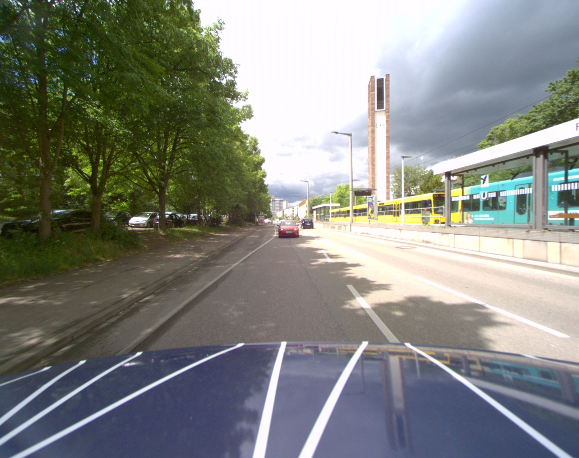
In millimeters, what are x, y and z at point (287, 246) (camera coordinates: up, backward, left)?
(-1022, -14570, 144)

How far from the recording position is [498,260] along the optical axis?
775 centimetres

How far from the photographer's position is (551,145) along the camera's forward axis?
638cm

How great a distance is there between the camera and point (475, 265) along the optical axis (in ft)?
25.4

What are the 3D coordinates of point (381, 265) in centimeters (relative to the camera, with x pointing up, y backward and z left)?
(-122, -822, -308)

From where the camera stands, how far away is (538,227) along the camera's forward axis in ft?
22.6

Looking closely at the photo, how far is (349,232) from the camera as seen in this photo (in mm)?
22508

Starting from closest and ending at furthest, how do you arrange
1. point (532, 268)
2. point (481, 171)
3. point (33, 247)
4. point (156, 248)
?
1. point (532, 268)
2. point (33, 247)
3. point (481, 171)
4. point (156, 248)

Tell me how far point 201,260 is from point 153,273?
2.65 m

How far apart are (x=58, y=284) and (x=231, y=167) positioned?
39.1 ft

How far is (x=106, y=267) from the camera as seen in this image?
7.72 meters

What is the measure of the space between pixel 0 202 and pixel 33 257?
31851 millimetres

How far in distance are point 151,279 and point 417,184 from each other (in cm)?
3911

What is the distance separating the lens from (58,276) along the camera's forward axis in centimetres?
629

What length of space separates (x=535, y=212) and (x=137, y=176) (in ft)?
66.4

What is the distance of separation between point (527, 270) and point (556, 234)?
187 centimetres

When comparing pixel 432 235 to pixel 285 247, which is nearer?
pixel 432 235

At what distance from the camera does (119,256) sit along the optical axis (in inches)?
355

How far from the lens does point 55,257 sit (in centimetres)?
729

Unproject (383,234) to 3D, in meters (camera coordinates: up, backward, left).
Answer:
(-0.32, -16.40, -6.26)

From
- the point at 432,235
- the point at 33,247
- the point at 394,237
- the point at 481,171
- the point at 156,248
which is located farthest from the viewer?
the point at 394,237

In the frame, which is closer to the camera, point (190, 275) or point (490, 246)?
point (190, 275)

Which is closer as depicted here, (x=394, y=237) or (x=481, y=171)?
(x=481, y=171)
